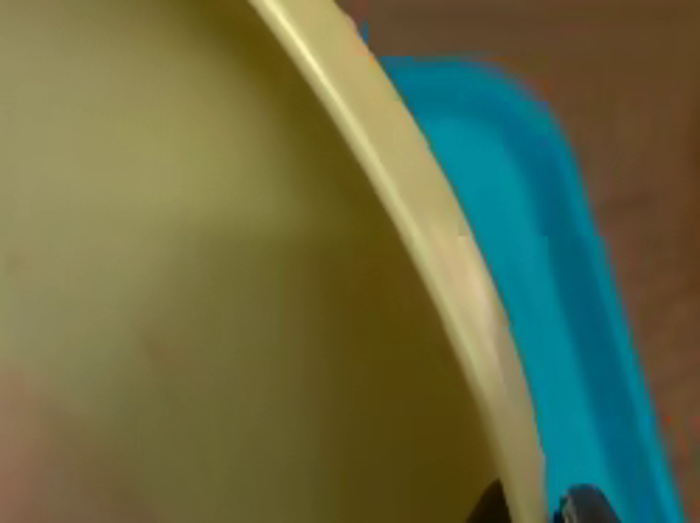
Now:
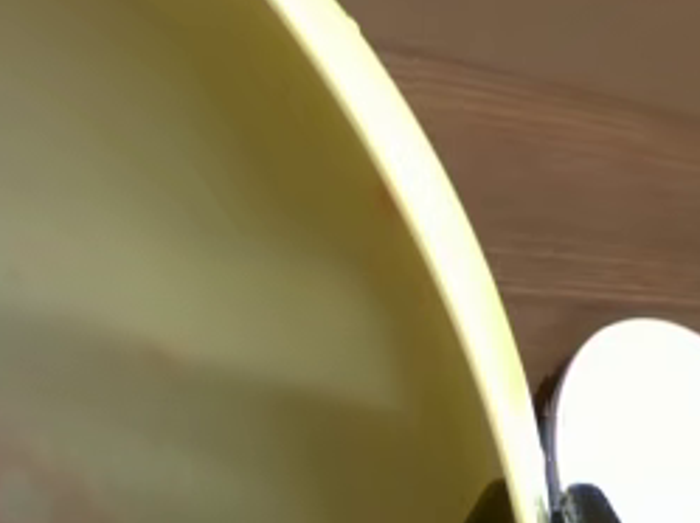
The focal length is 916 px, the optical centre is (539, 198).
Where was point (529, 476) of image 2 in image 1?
on the gripper
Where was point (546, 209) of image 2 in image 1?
out of view
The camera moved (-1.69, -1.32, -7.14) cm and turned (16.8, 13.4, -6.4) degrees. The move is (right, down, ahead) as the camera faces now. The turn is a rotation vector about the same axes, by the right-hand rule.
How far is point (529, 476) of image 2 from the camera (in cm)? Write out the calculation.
Match in image 1: it moves with the camera, so can't triangulate
Depth by eye ≈ 8.2 cm
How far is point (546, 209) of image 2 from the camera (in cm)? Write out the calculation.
Match in image 1: out of view, so can't triangulate
Depth by eye ≈ 55.0 cm
